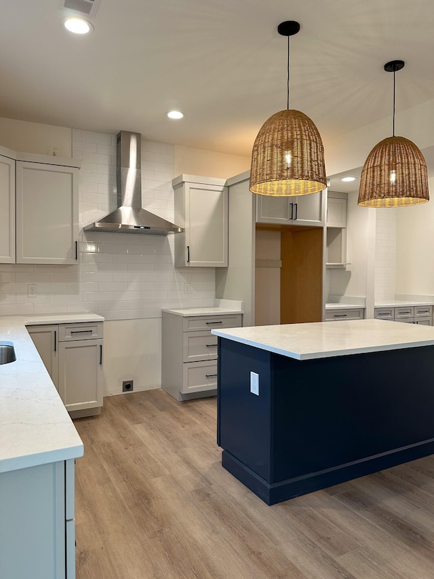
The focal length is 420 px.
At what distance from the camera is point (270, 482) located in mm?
2350

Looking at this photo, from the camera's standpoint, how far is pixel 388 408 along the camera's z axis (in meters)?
2.76

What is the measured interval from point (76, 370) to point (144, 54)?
2.58 m

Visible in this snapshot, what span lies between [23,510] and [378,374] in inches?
89.9

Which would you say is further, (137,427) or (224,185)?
(224,185)

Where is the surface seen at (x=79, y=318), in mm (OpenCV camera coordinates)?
(-1240, 257, 3787)

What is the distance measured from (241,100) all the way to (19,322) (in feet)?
8.69

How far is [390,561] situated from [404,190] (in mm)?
2013

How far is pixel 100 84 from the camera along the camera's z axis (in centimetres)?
328

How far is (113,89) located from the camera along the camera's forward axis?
11.0ft

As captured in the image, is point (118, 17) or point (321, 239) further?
point (321, 239)

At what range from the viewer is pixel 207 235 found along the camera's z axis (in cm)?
462

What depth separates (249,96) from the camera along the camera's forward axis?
138 inches

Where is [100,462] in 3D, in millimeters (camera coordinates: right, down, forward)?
(-811, 1206, 2926)

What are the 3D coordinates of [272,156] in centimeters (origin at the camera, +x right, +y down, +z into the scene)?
(29, -70, 220)

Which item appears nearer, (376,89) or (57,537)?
(57,537)

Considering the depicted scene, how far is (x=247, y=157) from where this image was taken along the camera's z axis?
5.24 meters

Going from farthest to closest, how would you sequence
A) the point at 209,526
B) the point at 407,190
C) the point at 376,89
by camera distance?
the point at 376,89, the point at 407,190, the point at 209,526

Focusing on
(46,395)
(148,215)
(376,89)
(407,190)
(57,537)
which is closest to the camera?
(57,537)

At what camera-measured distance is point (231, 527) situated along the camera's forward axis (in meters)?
2.16

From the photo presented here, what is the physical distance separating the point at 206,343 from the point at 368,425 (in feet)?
6.53

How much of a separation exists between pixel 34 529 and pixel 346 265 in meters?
5.04

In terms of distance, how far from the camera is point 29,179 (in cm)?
374
